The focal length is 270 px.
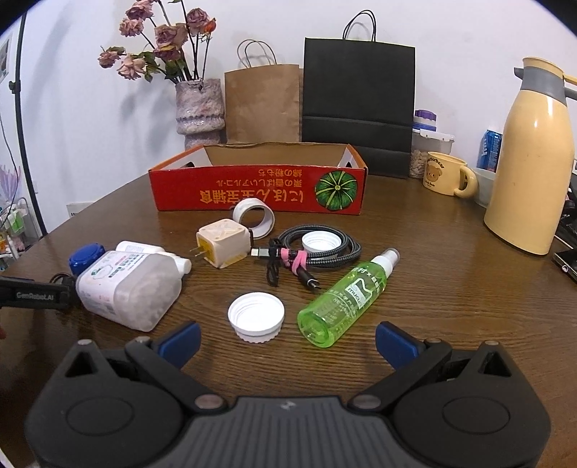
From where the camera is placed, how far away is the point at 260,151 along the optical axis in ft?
1.762

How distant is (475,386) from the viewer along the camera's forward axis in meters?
0.052

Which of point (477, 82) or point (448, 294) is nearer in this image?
point (448, 294)

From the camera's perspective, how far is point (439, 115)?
54.9 cm

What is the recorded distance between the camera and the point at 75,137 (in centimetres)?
76.8

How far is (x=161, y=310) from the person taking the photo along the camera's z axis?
7.66 inches

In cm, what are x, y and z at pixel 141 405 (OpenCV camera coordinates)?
(-3.4, 3.4, 4.8)

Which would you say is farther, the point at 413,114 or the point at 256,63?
the point at 256,63

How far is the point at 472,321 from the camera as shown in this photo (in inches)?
7.55

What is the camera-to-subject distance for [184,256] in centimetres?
28.1

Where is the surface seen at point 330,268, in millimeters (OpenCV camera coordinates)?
(40, 9, 260)

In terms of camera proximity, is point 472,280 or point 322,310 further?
point 472,280

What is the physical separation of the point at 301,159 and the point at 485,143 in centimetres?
50.8

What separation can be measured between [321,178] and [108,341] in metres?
0.306

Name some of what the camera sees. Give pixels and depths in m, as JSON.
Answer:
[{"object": "cream charger plug", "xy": [224, 245], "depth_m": 0.252}, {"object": "open red cardboard box", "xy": [260, 190], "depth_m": 0.360}, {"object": "upturned white cap", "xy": [256, 315], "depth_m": 0.186}, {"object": "green spray bottle", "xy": [346, 295], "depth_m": 0.181}]

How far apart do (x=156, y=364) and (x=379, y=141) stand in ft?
1.951

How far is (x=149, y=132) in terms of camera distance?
726 millimetres

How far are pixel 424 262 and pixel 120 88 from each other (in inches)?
40.11
